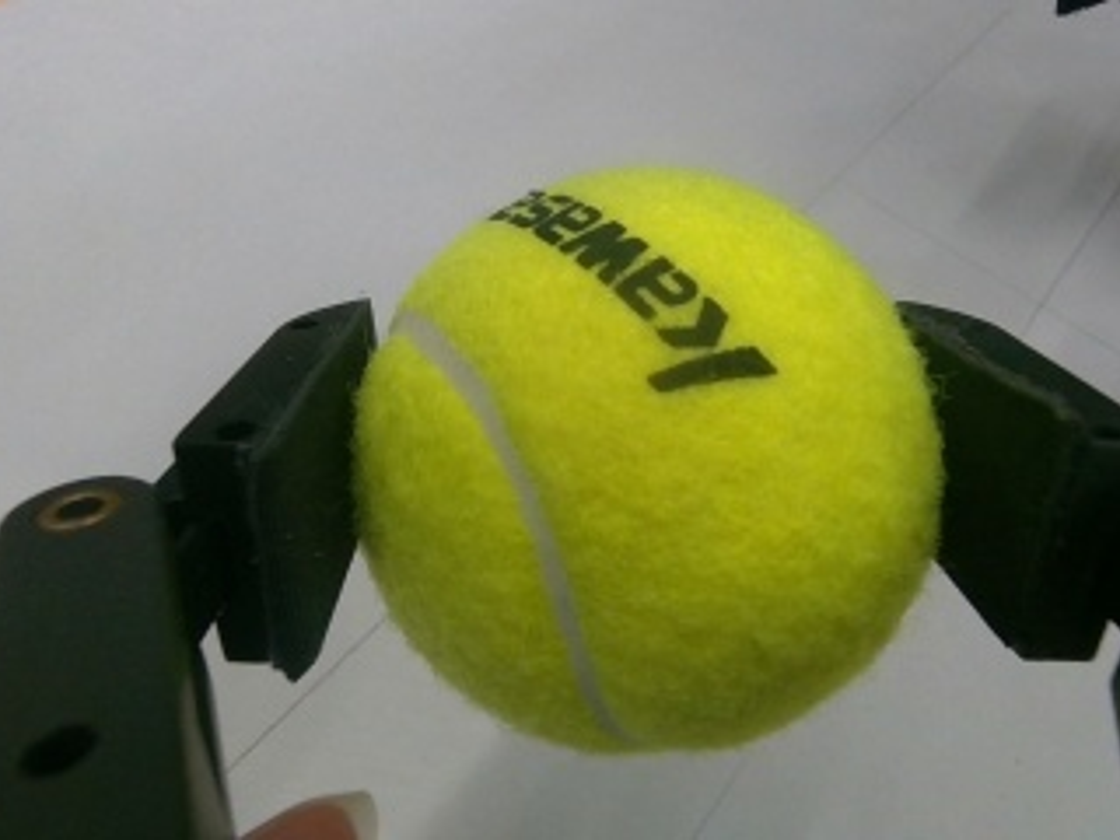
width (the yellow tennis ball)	7 cm
